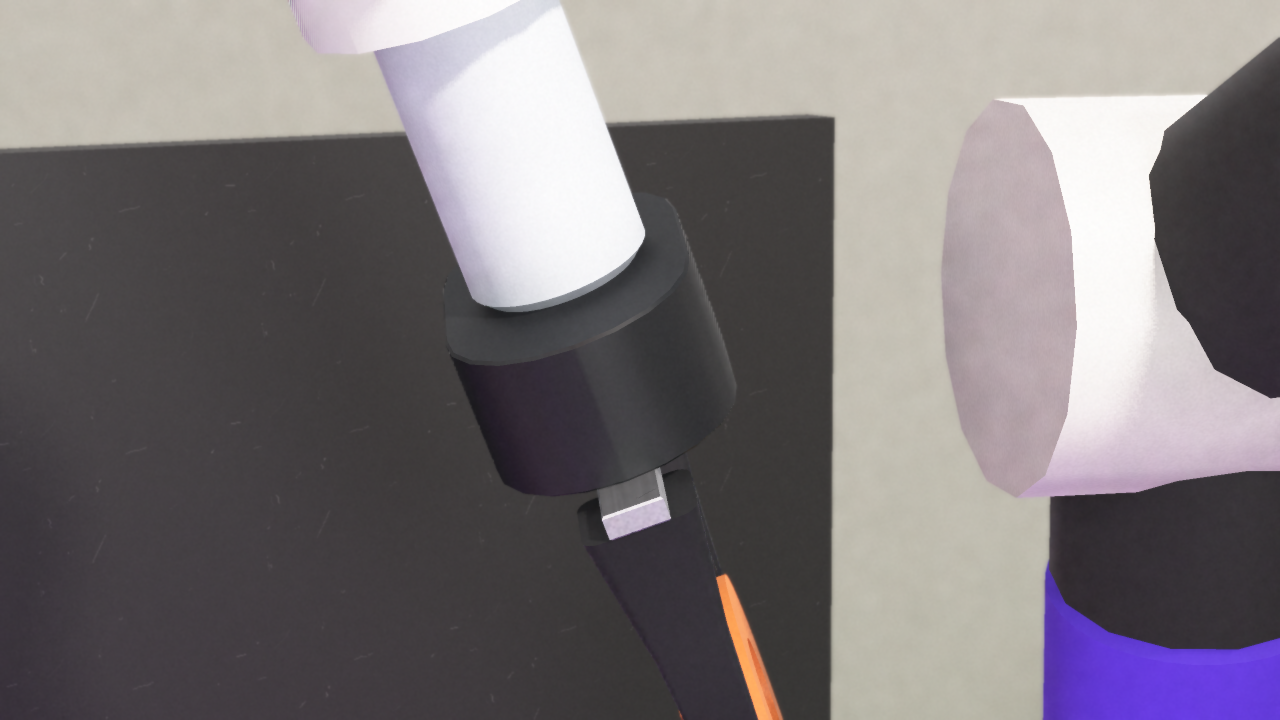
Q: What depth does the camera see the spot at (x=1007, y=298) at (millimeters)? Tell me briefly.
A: Measured from the camera, the spot at (x=1007, y=298) is 626 mm away.
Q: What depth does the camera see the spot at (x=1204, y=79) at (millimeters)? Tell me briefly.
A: Measured from the camera, the spot at (x=1204, y=79) is 3705 mm away.
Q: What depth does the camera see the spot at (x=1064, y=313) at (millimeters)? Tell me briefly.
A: Measured from the camera, the spot at (x=1064, y=313) is 594 mm away.
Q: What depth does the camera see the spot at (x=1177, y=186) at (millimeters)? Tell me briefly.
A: Measured from the camera, the spot at (x=1177, y=186) is 585 mm away.
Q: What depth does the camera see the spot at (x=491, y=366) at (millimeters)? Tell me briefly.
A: Measured from the camera, the spot at (x=491, y=366) is 646 mm away.
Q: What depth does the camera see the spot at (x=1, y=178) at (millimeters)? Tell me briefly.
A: Measured from the camera, the spot at (x=1, y=178) is 1022 mm away.
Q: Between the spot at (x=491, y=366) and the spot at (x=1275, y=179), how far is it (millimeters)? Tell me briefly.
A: The distance separating the spot at (x=1275, y=179) and the spot at (x=491, y=366) is roughly 179 mm.
